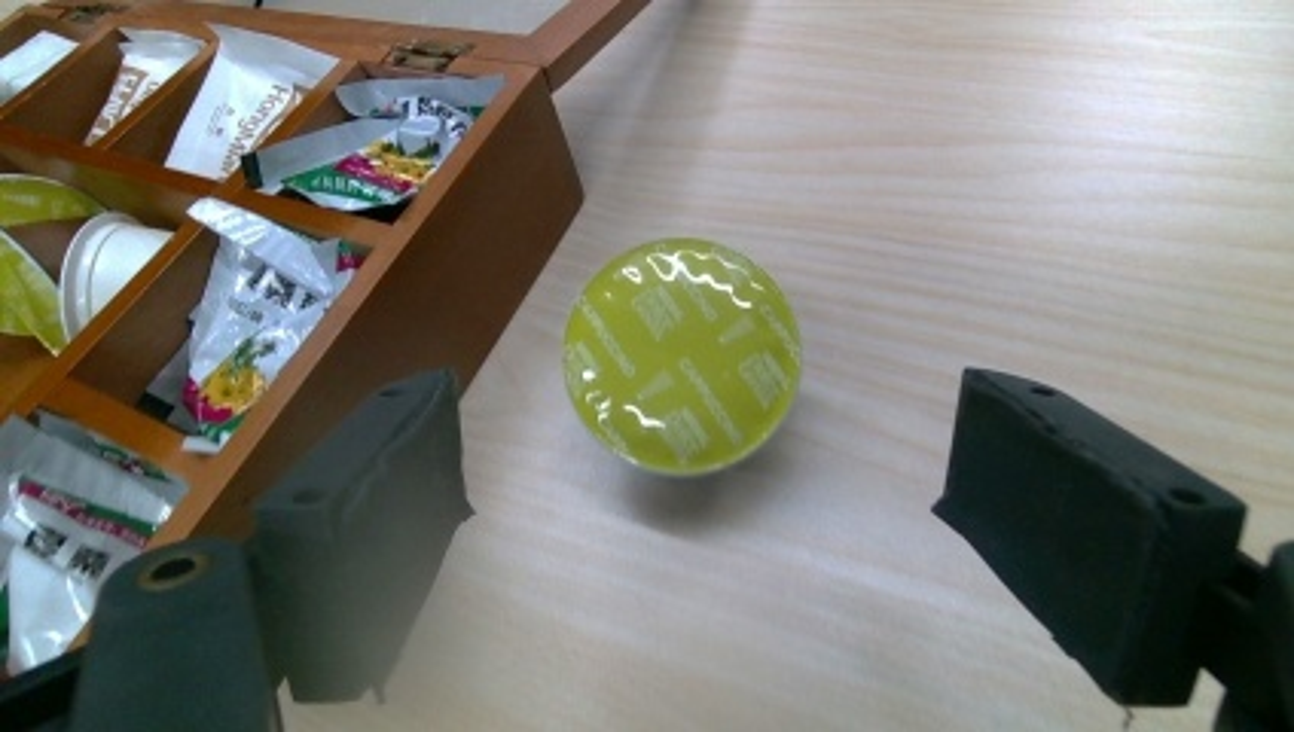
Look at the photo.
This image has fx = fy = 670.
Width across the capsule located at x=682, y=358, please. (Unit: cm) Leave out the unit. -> 5.3
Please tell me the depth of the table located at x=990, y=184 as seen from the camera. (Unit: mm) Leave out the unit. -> 201
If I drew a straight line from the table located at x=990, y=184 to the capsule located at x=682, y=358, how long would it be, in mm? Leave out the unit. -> 123
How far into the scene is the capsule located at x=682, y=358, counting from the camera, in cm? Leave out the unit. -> 14.6
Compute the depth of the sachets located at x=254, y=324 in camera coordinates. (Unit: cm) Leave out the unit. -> 17.1
